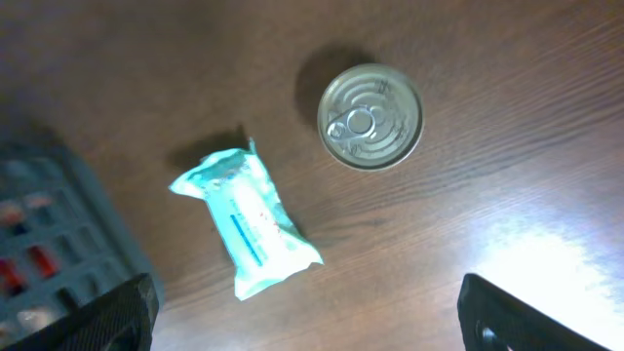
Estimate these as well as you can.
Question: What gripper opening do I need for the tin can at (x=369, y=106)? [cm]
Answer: 7.4 cm.

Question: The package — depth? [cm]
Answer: 25.0 cm.

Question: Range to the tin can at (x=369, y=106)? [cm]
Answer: 22.7 cm.

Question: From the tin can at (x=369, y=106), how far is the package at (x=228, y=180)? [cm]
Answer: 12.1 cm.

